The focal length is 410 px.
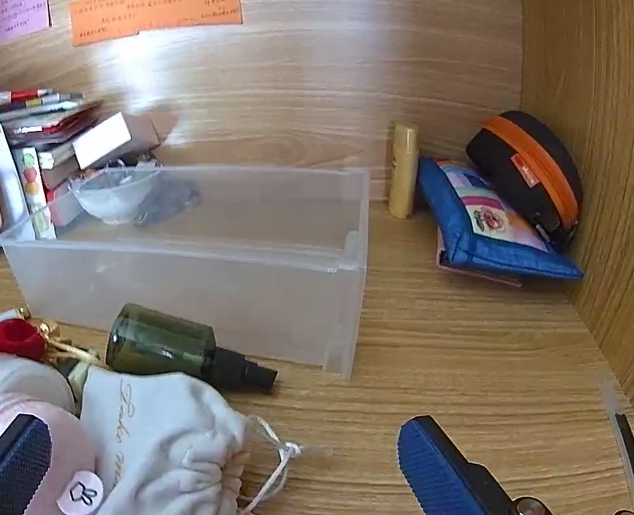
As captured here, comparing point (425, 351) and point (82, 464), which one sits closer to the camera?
point (82, 464)

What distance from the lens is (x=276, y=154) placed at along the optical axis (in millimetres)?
473

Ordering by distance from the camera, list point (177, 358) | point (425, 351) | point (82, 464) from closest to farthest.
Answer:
point (82, 464), point (177, 358), point (425, 351)

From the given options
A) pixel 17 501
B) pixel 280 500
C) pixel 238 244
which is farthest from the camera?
pixel 238 244

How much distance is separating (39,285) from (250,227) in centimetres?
19.4

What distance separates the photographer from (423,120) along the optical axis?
1.481 ft

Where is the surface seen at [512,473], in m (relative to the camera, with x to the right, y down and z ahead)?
(0.112, 0.109, 0.184)

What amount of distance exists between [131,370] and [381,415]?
140mm

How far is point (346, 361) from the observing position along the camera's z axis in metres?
0.24

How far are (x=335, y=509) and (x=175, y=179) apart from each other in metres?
0.31

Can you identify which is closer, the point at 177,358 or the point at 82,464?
the point at 82,464

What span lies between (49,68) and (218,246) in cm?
33.5

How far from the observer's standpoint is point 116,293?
24.3 centimetres

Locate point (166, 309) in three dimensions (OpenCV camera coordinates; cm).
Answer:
(-9.3, 3.2, 24.4)

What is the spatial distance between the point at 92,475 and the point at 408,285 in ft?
0.91

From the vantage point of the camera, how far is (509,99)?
0.43 metres

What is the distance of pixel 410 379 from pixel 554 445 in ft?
0.34

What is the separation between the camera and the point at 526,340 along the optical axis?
11.18 inches

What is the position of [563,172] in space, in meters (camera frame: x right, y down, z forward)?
(0.209, -0.074, 0.298)

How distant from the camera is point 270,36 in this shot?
1.347ft

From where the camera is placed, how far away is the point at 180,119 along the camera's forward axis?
17.79 inches

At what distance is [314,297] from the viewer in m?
0.22

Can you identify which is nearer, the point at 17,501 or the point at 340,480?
the point at 17,501
